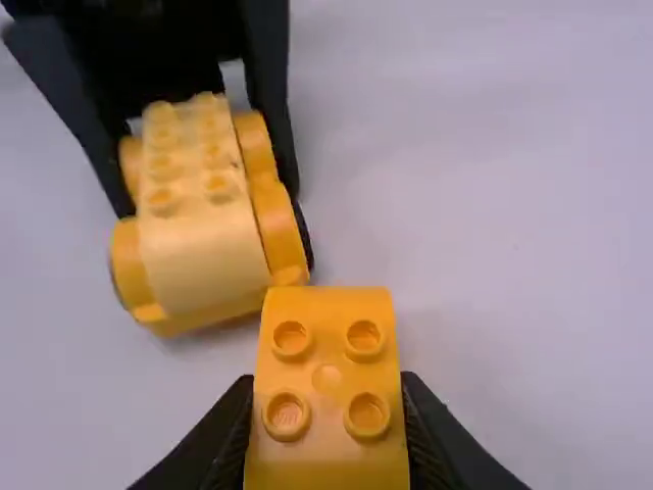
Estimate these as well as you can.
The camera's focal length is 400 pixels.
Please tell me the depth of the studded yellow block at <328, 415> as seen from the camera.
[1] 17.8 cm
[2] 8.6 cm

2

